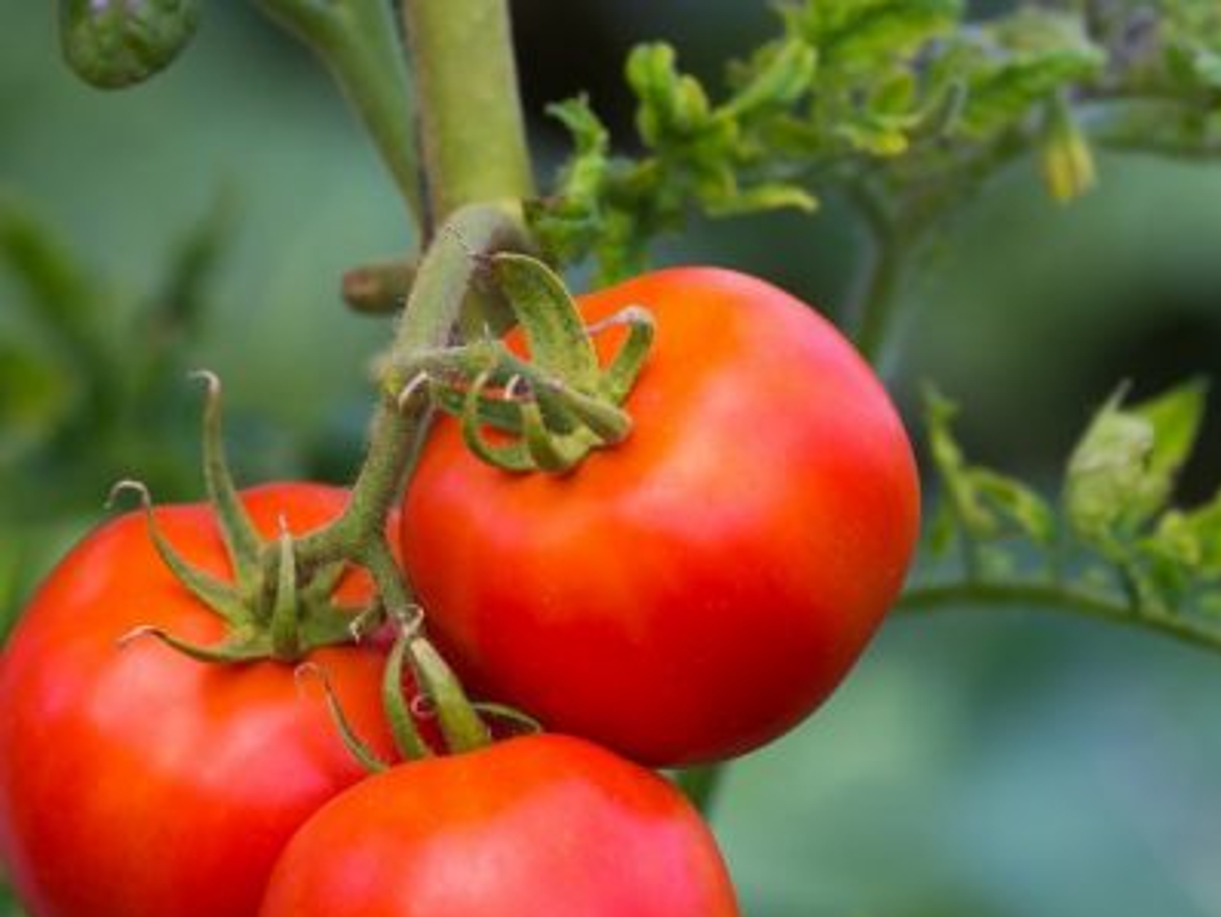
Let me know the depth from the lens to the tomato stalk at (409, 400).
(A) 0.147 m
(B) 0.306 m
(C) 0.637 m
(C) 0.637 m
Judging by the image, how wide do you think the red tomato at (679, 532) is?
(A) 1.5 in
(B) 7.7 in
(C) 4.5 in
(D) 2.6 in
(D) 2.6 in
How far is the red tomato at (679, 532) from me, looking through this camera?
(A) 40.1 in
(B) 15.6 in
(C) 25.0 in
(C) 25.0 in
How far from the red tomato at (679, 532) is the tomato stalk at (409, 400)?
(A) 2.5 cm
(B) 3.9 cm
(B) 3.9 cm
